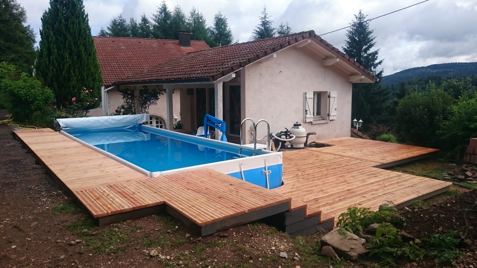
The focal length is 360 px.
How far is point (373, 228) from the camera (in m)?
3.820
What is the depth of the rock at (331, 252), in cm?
335.7
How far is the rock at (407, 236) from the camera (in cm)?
342.8
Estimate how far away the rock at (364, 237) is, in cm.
362.9
